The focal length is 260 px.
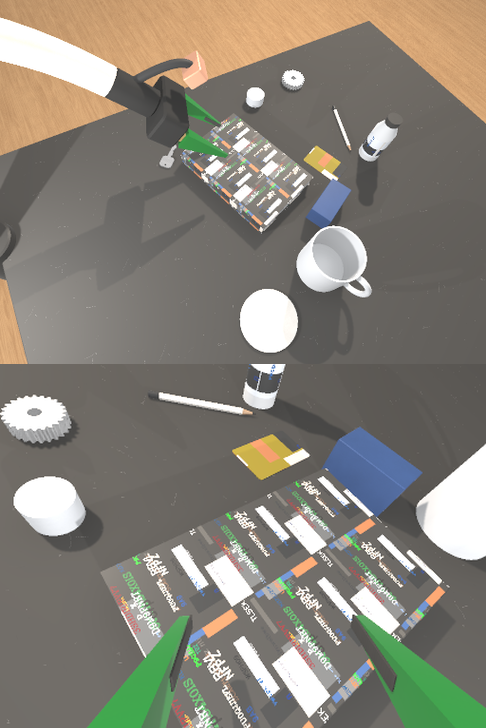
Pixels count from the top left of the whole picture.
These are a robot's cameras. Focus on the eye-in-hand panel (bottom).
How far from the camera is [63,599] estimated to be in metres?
0.195

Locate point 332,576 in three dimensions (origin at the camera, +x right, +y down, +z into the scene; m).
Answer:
(0.072, 0.024, 0.210)

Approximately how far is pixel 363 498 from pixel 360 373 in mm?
324

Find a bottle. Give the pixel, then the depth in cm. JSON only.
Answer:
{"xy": [266, 367], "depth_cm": 32.3}

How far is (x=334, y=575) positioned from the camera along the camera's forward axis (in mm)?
211

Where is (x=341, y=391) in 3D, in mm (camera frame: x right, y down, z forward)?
(161, -251, 434)

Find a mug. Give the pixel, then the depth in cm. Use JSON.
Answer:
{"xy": [483, 499], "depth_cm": 24.5}

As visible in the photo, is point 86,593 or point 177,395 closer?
point 86,593

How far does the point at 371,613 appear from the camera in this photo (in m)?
0.199

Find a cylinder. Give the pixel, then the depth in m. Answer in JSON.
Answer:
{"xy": [50, 506], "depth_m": 0.204}

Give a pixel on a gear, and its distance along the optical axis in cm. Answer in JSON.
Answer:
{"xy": [32, 424], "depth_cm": 25.7}

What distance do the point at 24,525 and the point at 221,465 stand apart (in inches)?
7.51

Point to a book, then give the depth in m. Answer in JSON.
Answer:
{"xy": [273, 615], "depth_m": 0.184}

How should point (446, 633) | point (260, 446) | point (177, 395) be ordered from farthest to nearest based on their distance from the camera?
point (177, 395) → point (260, 446) → point (446, 633)

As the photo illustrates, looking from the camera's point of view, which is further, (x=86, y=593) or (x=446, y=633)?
(x=446, y=633)

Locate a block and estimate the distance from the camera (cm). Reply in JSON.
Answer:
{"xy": [369, 470], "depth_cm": 27.7}

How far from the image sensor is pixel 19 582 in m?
0.195

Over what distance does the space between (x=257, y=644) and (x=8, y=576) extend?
0.191 metres

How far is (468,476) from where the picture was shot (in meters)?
0.257

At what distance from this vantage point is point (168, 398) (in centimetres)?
33.3

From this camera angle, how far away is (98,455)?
0.271 meters

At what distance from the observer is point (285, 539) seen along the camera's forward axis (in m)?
0.220

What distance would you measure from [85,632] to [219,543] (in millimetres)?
115
